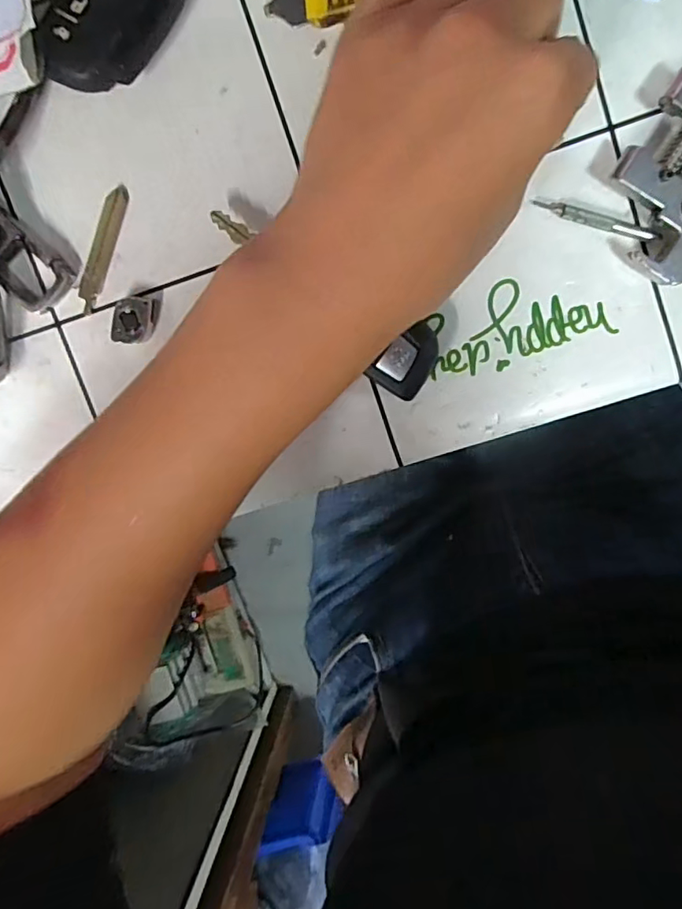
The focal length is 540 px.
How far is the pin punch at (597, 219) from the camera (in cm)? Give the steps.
Edges: (534, 200), (656, 238)
True size: about 5.0 cm
Apparent size = sqrt((656 - 534)^2 + (238 - 200)^2) = 128 px
Distance = focal length * true size / apparent size = 540 * 5.0 / 128 = 21.1 cm
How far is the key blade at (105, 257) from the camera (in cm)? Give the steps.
Edges: (122, 185), (82, 313)
True size: about 5.6 cm
Apparent size = sqrt((122 - 82)^2 + (313 - 185)^2) = 134 px
Distance = focal length * true size / apparent size = 540 * 5.6 / 134 = 22.6 cm
